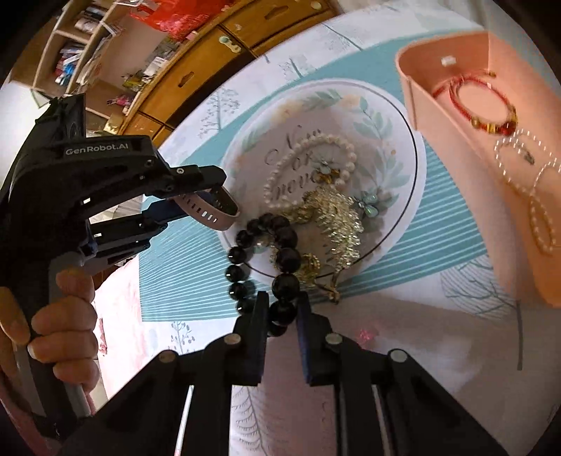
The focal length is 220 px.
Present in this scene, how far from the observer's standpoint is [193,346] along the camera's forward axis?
0.666 feet

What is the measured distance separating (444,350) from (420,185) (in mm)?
104

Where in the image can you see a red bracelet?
(480, 102)

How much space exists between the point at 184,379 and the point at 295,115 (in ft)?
0.71

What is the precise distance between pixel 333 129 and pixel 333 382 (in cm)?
17.2

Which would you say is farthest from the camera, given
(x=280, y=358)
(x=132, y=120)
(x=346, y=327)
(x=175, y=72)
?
(x=132, y=120)

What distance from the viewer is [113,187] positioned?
8.7 cm

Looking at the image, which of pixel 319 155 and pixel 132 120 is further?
pixel 132 120

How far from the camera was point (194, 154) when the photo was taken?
0.28 m

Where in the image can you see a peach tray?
(456, 147)

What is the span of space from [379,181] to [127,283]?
2.924ft

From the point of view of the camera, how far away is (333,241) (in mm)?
123

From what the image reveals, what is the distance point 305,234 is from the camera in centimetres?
15.4

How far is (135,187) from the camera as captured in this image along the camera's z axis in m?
0.10

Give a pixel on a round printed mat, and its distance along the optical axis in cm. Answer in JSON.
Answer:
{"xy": [396, 147], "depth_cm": 12.6}

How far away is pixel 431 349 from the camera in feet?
0.30

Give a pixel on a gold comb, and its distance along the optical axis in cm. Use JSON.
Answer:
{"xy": [337, 218], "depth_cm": 12.4}

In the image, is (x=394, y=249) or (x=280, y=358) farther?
(x=280, y=358)

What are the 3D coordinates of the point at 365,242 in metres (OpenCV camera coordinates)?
(0.053, 0.001, 0.130)

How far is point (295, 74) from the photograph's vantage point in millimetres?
198

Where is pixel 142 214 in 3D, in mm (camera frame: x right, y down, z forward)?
(-105, -21, 136)

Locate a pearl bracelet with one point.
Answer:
(309, 154)

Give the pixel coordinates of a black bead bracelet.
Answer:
(277,242)
